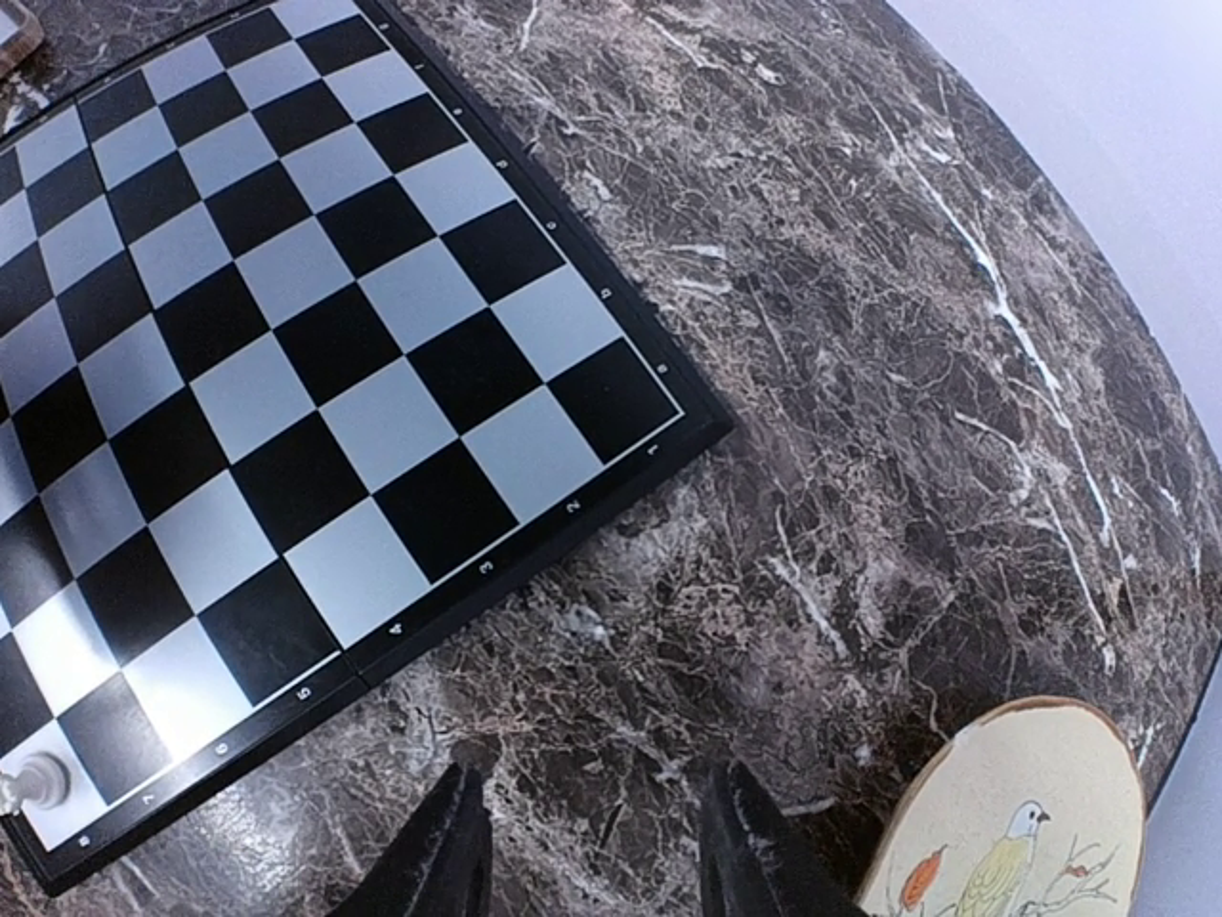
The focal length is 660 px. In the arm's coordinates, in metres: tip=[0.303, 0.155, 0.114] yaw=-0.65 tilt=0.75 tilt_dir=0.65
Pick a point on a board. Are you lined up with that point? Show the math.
Board: pixel (333, 377)
Spot straight below the gripper: (517, 715)
Offset right in the image ≈ -0.061 m
Offset up in the image ≈ 0.100 m
Image right, in the arm's axes = (cos(yaw), sin(yaw)) = (cos(-0.65), sin(-0.65)) = (0.796, -0.605)
Image up, in the arm's axes = (-sin(yaw), cos(yaw)) = (0.605, 0.796)
Move = offset right × image right + offset up × image up = -0.061 × (0.796, -0.605) + 0.100 × (0.605, 0.796) = (0.012, 0.117) m
New position = tip + move = (0.303, 0.155) + (0.012, 0.117) = (0.315, 0.272) m
Distance to move = √(0.012² + 0.117²) = 0.118 m
Lined up (within 0.02 m)? 0.118 ≥ 0.02, so no
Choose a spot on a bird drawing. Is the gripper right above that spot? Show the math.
Bird drawing: pixel (995, 883)
Spot straight below the gripper: (517, 715)
Offset right in the image ≈ 0.196 m
Offset up in the image ≈ -0.096 m
Image right, in the arm's axes = (cos(yaw), sin(yaw)) = (cos(-0.65), sin(-0.65)) = (0.796, -0.605)
Image up, in the arm's axes = (-sin(yaw), cos(yaw)) = (0.605, 0.796)
Move = offset right × image right + offset up × image up = 0.196 × (0.796, -0.605) + (-0.096) × (0.605, 0.796) = (0.098, -0.195) m
New position = tip + move = (0.303, 0.155) + (0.098, -0.195) = (0.401, -0.040) m
Distance to move = √(0.098² + (-0.195)²) = 0.218 m
Lined up (within 0.02 m)? 0.218 ≥ 0.02, so no
